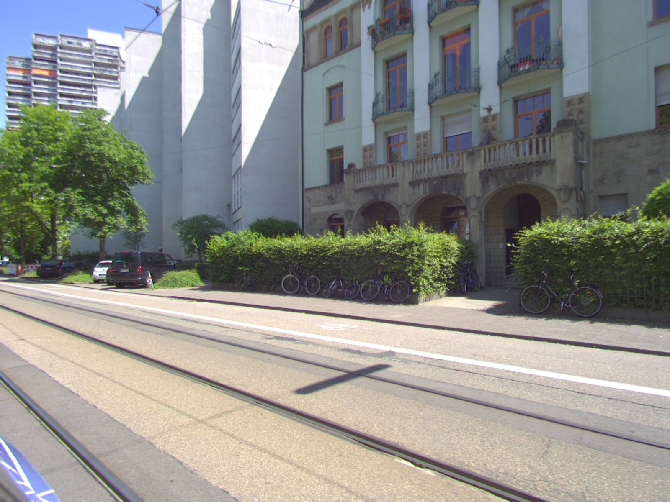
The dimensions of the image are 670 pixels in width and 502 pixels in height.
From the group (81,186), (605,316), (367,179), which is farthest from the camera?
(81,186)

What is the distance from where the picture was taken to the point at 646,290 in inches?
342

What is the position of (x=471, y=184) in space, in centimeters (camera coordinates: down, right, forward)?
(-238, 505, 1531)

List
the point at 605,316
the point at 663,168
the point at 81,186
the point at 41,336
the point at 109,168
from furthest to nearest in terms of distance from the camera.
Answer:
the point at 81,186, the point at 109,168, the point at 663,168, the point at 605,316, the point at 41,336

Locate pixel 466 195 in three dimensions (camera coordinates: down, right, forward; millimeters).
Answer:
(-2011, 4905, 15473)

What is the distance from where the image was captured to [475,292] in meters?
14.2

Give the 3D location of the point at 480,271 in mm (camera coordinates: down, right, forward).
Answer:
(731, 5308, 15131)

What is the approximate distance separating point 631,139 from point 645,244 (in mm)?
6982

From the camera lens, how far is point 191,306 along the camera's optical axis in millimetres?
13448

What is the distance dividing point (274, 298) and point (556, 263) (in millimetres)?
8901

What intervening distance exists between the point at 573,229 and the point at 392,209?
10.7 m

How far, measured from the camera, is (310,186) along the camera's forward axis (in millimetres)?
24307

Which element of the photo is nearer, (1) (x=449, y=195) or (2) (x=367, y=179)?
(1) (x=449, y=195)

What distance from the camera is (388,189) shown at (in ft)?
58.7

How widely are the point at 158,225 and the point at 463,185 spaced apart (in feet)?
127

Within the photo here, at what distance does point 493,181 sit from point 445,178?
185cm

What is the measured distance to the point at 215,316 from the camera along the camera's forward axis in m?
11.0

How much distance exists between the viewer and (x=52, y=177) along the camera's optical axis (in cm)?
3334

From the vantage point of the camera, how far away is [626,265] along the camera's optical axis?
8.80 m

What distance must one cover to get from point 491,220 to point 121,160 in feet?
80.1

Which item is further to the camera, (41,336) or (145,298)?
(145,298)

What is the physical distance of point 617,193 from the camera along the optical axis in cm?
1404
